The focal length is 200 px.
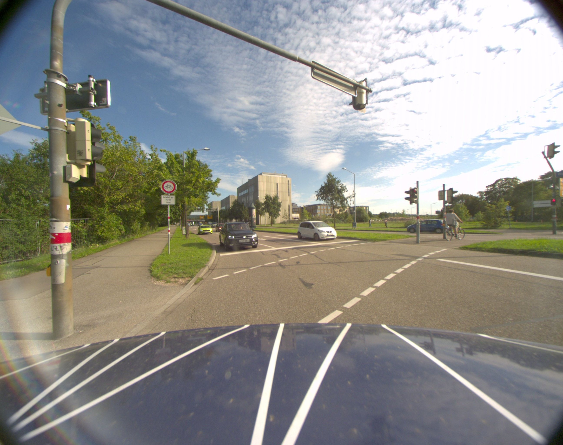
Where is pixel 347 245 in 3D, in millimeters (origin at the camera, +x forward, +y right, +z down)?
(12212, 3983, 1282)

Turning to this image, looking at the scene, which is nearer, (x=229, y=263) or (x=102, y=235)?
(x=229, y=263)

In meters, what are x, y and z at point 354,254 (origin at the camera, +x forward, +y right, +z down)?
(9.09, 3.31, 1.38)

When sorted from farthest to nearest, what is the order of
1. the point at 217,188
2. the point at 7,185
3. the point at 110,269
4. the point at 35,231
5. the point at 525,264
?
the point at 217,188
the point at 35,231
the point at 7,185
the point at 110,269
the point at 525,264

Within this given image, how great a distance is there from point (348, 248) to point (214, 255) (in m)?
7.10

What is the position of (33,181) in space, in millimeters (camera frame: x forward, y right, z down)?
(9107, -11496, -2009)

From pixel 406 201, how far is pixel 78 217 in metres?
23.8

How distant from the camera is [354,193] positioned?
3605cm

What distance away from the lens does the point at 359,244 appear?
40.2 ft

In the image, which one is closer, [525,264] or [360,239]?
[525,264]

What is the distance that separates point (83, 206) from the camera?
14329 millimetres

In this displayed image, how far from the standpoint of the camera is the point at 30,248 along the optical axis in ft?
30.5

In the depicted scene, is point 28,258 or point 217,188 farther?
point 217,188

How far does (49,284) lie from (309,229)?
13.1 metres

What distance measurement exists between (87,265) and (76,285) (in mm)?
3543

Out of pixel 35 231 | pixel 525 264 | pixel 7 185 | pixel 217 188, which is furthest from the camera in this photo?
pixel 217 188

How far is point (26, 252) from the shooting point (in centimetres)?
915

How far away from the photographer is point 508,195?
64652mm

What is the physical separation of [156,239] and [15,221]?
1216 cm

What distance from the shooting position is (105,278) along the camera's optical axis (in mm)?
6113

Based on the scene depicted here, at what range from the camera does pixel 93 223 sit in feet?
41.1

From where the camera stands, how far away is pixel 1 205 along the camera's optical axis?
796 centimetres

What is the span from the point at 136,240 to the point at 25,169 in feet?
35.3
